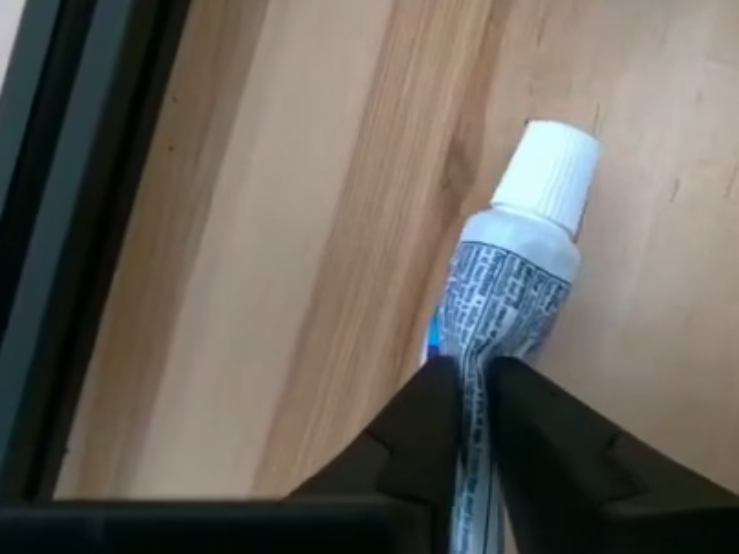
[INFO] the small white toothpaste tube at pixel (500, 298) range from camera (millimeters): 101
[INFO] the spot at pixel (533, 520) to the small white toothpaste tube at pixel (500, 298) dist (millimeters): 38
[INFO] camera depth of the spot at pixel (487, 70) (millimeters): 122
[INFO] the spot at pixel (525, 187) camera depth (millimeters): 105
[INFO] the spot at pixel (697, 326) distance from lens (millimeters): 118
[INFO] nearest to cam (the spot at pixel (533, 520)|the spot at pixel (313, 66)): spot at pixel (533, 520)
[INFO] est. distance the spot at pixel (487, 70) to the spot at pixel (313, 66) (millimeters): 36
